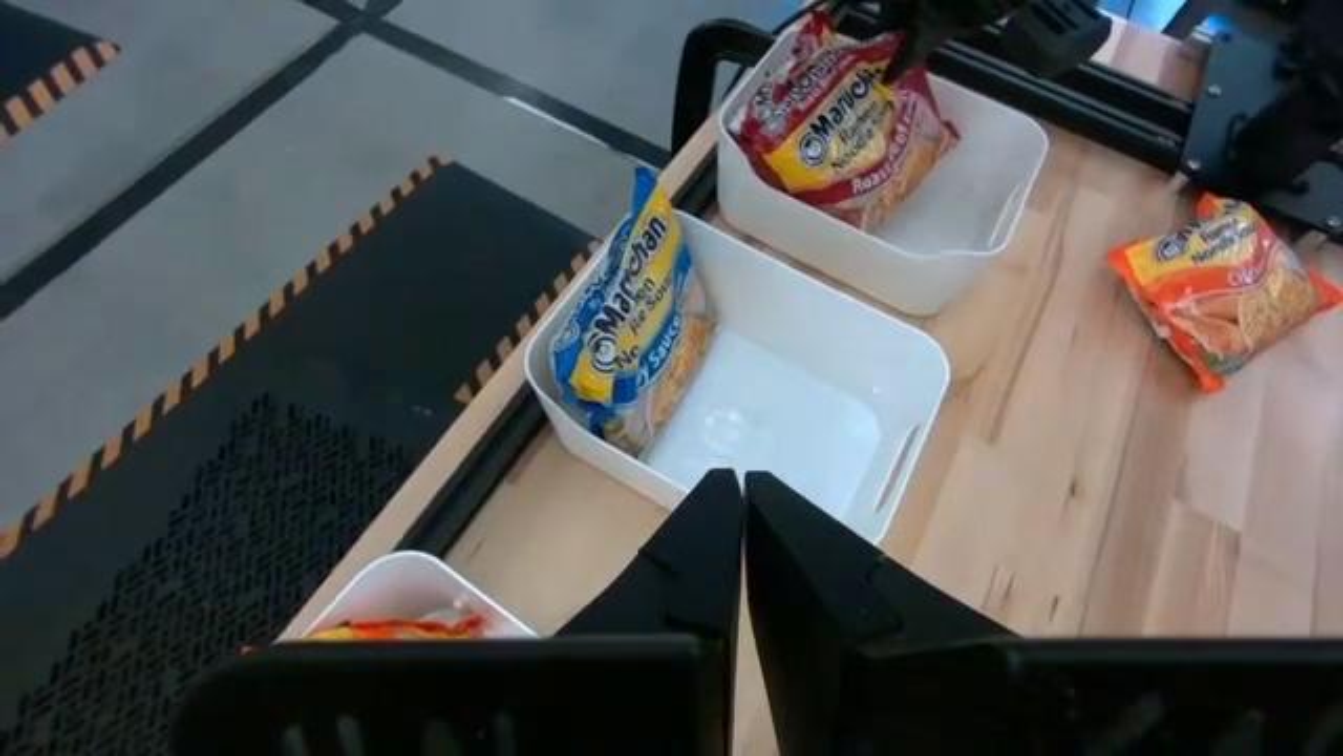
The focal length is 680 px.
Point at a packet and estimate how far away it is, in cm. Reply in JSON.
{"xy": [632, 339], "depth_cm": 34.7}
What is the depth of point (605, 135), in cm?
171.0
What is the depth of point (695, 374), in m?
0.43
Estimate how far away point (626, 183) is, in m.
1.63
